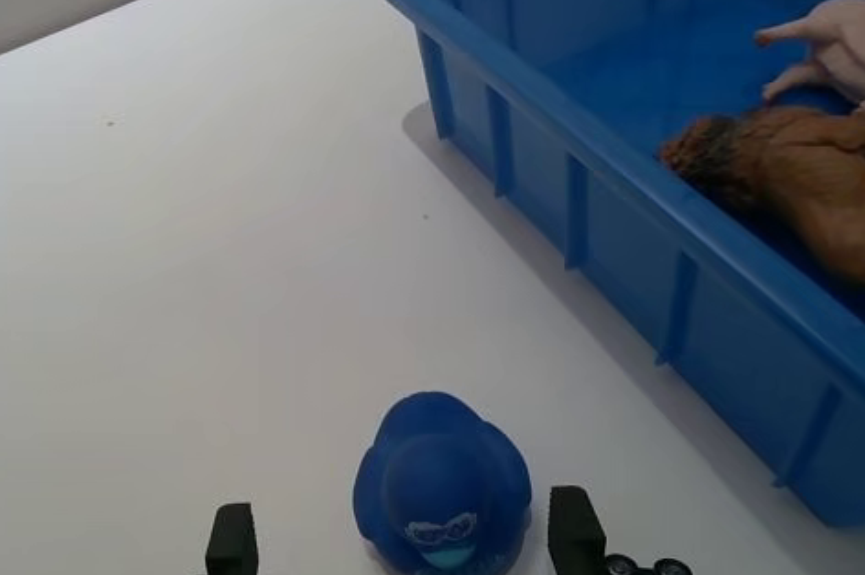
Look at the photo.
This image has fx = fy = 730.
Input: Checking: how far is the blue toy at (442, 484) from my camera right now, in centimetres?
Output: 16.6cm
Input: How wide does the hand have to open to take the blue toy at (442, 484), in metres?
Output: 0.046m
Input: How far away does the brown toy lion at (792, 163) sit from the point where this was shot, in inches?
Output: 8.6in
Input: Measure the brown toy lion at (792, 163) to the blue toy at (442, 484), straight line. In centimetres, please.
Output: 15.0cm
